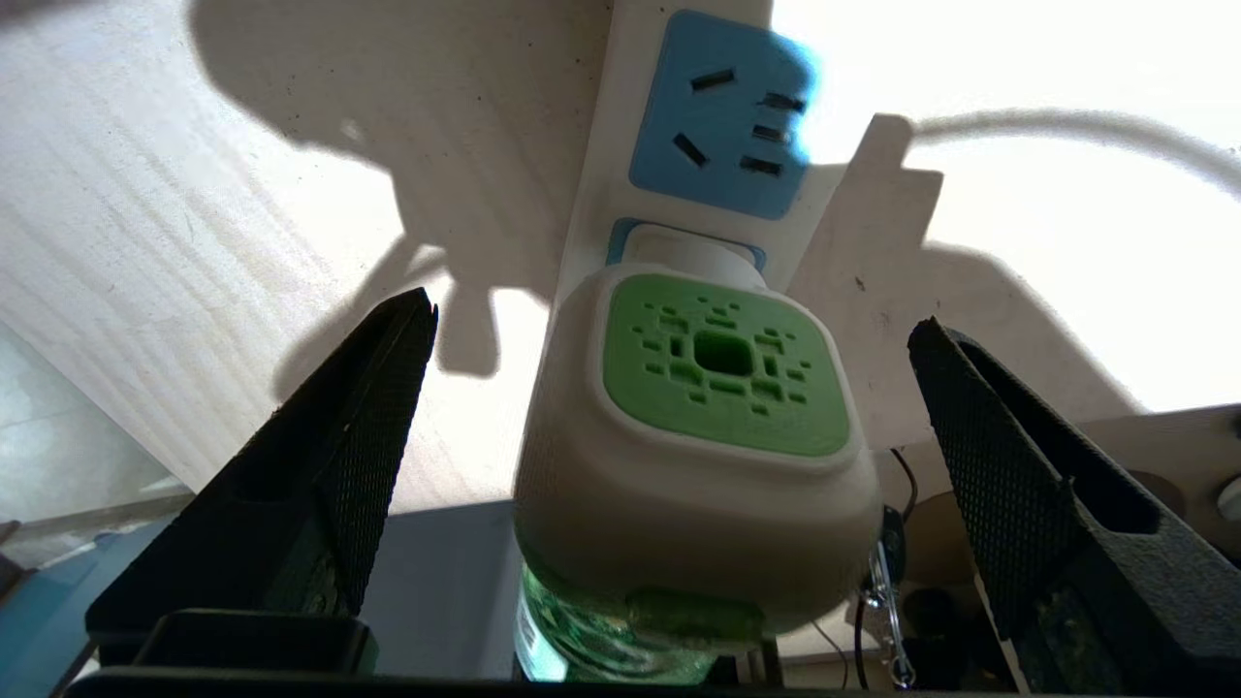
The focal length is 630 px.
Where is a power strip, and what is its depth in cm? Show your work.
Pixel: (700, 168)
Edge pixels: (590, 141), (833, 189)
Apparent size = √((833 − 590)² + (189 − 141)²) = 248 px
Physical size ≈ 5.3 cm
Depth = focal length × physical size / apparent size = 630 × 5.3 / 248 = 13.5 cm
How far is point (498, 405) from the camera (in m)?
0.218
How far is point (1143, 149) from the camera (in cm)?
15.5
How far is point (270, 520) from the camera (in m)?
0.070
